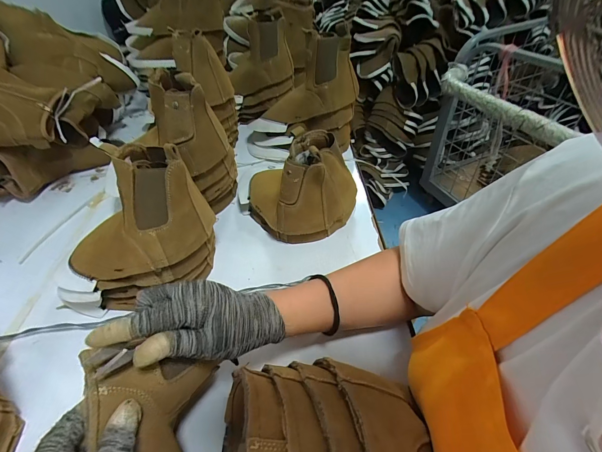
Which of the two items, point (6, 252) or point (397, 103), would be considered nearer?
point (6, 252)

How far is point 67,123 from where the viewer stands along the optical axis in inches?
26.10

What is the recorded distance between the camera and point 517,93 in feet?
4.885

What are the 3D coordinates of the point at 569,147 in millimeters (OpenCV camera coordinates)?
(178, -52, 196)

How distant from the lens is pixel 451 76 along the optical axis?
1083 mm

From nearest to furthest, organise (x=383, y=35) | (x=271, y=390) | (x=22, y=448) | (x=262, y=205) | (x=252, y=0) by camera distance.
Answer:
(x=271, y=390) → (x=22, y=448) → (x=262, y=205) → (x=252, y=0) → (x=383, y=35)

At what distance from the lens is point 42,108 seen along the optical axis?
0.592 meters

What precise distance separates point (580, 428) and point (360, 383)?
0.459ft

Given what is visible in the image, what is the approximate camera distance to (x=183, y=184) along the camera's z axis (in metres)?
0.388

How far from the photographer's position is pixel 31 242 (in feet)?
1.906

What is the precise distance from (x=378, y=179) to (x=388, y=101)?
1.407 ft

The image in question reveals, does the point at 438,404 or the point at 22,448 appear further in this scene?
the point at 22,448

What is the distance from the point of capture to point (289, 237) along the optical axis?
50.2 cm

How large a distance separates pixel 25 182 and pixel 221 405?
0.691 metres

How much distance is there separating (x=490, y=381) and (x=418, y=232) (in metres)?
0.173

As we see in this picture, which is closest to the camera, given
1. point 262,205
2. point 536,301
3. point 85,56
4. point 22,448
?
point 536,301

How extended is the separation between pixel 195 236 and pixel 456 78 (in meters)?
1.150

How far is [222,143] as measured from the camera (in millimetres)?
521

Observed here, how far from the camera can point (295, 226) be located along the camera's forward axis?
0.482 metres

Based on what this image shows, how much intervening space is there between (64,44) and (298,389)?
3.217 ft

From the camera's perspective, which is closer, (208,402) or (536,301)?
(536,301)

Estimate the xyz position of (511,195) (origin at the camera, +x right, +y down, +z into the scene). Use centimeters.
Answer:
(15.3, -2.2, 21.4)

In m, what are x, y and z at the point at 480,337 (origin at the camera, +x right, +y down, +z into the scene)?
(0.130, 0.081, 0.214)
